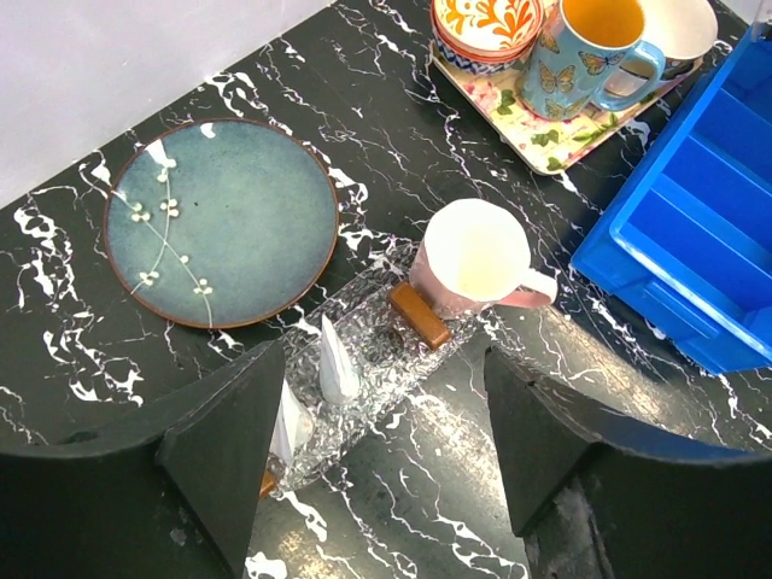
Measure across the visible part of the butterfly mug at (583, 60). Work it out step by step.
Physical size ≈ 12.7 cm
Edges: (530, 60), (665, 60)
Size in pixels = 665 − 530 = 135 px
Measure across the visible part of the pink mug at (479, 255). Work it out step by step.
Physical size ≈ 8.5 cm
Edges: (472, 199), (486, 307)
Size in pixels = √((486 − 472)² + (307 − 199)²) = 109 px
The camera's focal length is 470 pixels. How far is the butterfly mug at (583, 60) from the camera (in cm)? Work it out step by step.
Distance = focal length × physical size ÷ size in pixels = 470 × 12.7 ÷ 135 = 44.2 cm
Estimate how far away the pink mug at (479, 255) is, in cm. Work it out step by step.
Distance = focal length × physical size ÷ size in pixels = 470 × 8.5 ÷ 109 = 36.7 cm
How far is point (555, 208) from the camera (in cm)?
51.2
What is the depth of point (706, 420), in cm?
46.6
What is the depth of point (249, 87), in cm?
50.9
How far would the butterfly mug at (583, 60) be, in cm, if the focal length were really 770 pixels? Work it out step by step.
Distance = focal length × physical size ÷ size in pixels = 770 × 12.7 ÷ 135 = 72.4 cm
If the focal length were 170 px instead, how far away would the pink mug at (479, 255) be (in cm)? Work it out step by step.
Distance = focal length × physical size ÷ size in pixels = 170 × 8.5 ÷ 109 = 13.3 cm
